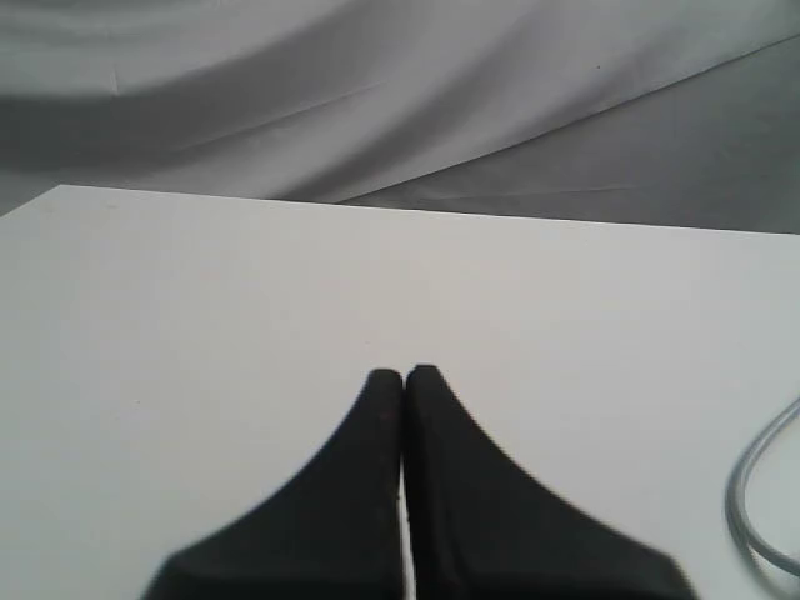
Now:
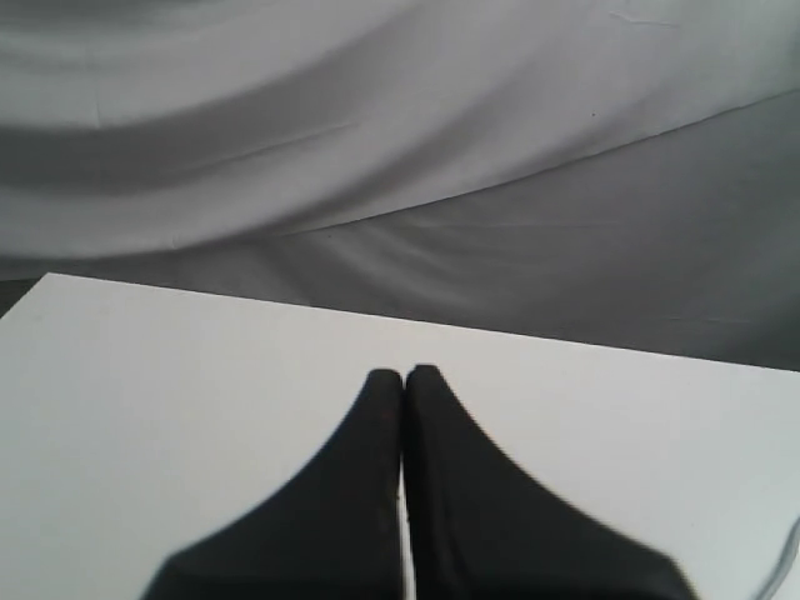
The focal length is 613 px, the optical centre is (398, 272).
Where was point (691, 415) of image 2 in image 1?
[727, 265]
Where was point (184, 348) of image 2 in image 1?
[194, 229]
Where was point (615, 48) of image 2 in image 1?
out of view
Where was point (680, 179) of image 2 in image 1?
[690, 135]
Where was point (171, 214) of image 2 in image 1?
[183, 192]
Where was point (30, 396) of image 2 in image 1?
[34, 261]
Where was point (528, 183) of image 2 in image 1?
[537, 145]
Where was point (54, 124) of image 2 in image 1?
[72, 95]
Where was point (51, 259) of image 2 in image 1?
hidden
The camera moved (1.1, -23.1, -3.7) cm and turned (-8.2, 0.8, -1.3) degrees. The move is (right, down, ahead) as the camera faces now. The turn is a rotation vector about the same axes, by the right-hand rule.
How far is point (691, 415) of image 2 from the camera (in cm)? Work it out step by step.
Same point in image 1: (727, 265)
Lens distortion: small
Without the rotation = (727, 265) rotated by (8.2, -0.8, 1.3) degrees = (721, 184)
Disparity in y = 184 − 415 = -231 px
Pixels from centre = 184 − 272 = -88 px
Depth = (focal length × move down − pixels from centre × move ahead) ÷ disparity = (613 × (-23.1) − (-88) × (-3.7)) ÷ (-231) = (-14160.3 − 325.6) ÷ (-231) = -14485.9 ÷ (-231) = 62.7 cm
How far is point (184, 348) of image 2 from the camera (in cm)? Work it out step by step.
Same point in image 1: (194, 229)
Lens distortion: small
Without the rotation = (194, 229) rotated by (8.2, -0.8, 1.3) degrees = (182, 134)
Disparity in y = 134 − 348 = -214 px
Pixels from centre = 134 − 272 = -138 px
Depth = (focal length × move down − pixels from centre × move ahead) ÷ disparity = (613 × (-23.1) − (-138) × (-3.7)) ÷ (-214) = (-14160.3 − 510.6) ÷ (-214) = -14670.9 ÷ (-214) = 68.6 cm
